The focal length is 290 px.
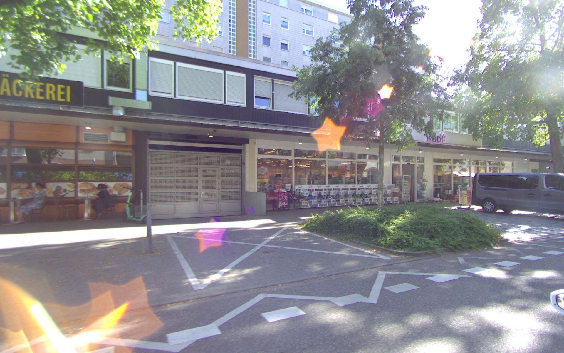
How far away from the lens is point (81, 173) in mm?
13002

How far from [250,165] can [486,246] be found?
10.2m

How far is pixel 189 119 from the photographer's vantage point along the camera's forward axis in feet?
36.0

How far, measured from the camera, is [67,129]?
10985 millimetres

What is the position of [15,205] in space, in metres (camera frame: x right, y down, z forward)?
(-8.73, 0.85, 9.41)

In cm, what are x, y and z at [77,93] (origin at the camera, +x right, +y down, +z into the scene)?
(-669, -264, 937)

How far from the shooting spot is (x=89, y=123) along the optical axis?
11173mm

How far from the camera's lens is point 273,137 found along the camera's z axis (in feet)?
47.9

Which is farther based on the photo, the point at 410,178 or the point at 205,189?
the point at 410,178

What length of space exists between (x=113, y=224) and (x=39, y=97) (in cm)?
439

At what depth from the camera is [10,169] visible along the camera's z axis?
10.2 m

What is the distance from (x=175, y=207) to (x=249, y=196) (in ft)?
11.0

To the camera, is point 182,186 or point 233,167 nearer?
point 182,186

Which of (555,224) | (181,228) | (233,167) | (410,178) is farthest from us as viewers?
(410,178)

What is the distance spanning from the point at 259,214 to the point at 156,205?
4.61 metres

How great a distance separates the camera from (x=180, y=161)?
13240 millimetres

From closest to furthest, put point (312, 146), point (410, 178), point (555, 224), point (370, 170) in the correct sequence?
point (555, 224), point (312, 146), point (370, 170), point (410, 178)

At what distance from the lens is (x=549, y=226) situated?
9.92 m

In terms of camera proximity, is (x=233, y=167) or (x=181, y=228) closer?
(x=181, y=228)

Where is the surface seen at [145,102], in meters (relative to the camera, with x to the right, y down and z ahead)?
(-5.58, -2.92, 11.62)

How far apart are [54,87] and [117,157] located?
490 cm

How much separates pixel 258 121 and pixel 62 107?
7.99 m

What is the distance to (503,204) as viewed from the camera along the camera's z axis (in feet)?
45.4
